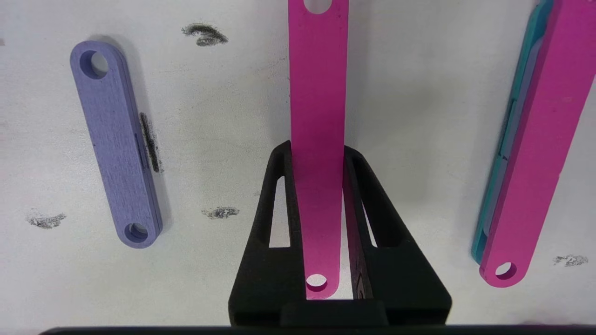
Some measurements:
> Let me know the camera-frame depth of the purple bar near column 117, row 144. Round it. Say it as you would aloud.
Twelve centimetres
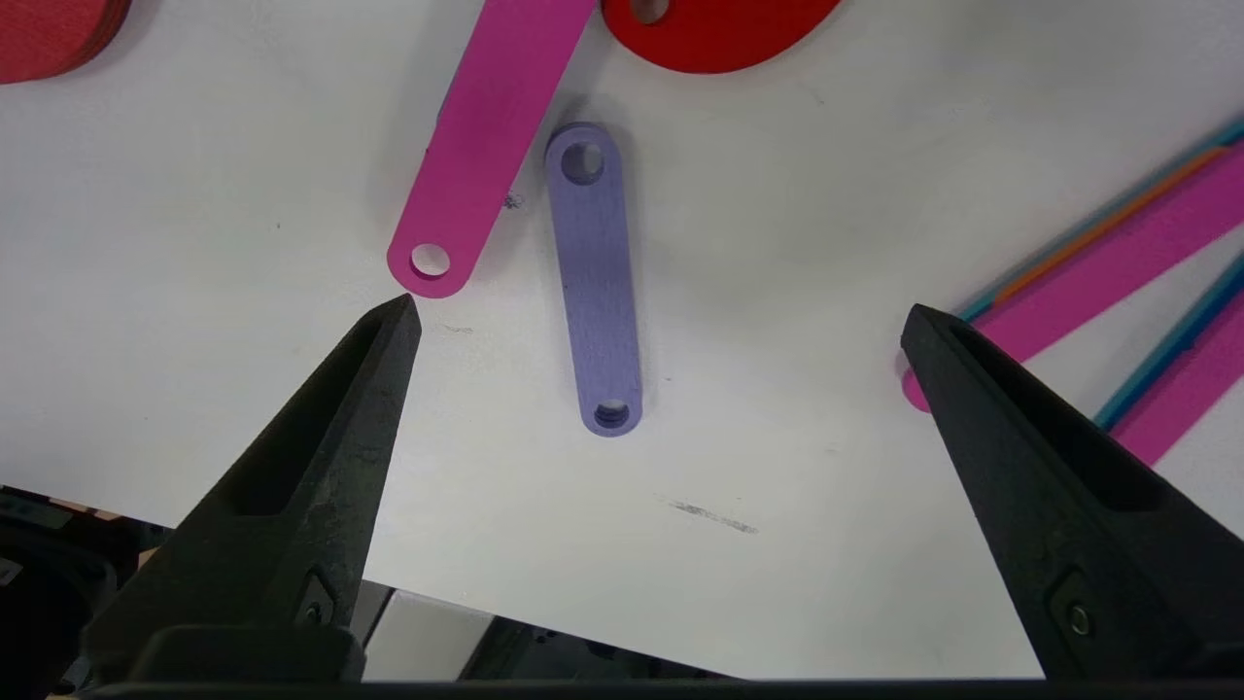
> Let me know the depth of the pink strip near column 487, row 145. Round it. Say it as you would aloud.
Fourteen centimetres
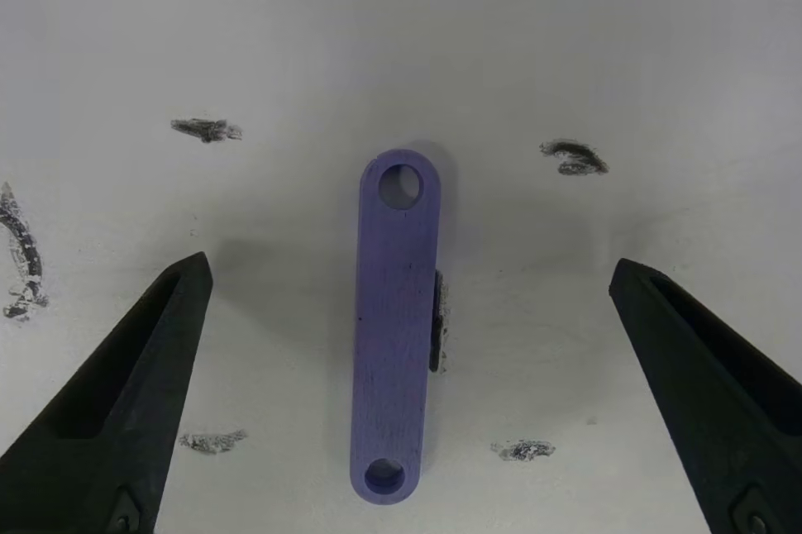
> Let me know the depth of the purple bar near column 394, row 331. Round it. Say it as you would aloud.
Thirteen centimetres
